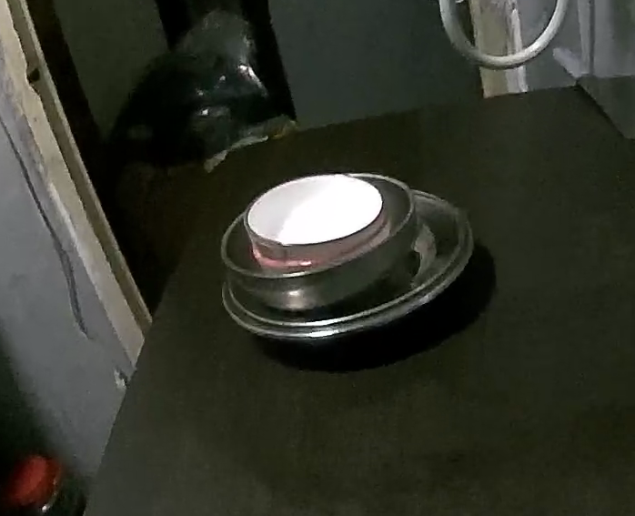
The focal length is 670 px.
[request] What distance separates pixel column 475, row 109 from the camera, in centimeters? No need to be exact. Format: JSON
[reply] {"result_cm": 70}
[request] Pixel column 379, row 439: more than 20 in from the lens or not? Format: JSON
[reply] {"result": false}
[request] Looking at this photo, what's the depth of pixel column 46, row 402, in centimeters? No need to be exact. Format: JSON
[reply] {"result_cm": 131}
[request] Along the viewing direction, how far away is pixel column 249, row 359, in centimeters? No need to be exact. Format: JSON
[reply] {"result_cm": 43}
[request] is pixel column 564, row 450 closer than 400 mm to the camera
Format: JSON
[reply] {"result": true}
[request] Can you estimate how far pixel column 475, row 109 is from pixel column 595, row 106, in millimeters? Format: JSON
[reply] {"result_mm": 128}
